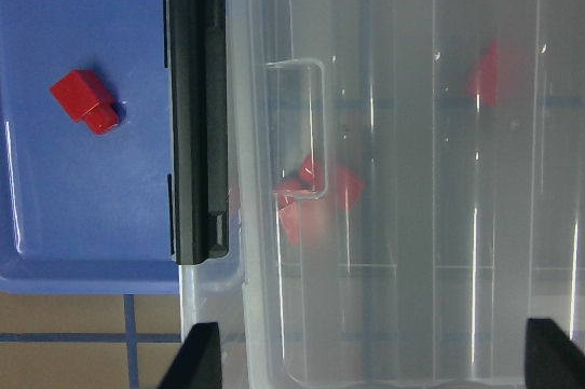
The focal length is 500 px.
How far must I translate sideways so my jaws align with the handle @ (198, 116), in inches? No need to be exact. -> 4in to the left
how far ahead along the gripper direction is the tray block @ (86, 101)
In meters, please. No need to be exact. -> 0.29m
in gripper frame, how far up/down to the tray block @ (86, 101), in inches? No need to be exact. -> 3in up
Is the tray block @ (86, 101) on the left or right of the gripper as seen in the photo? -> left
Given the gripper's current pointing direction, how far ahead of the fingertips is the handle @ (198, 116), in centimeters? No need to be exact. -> 15cm
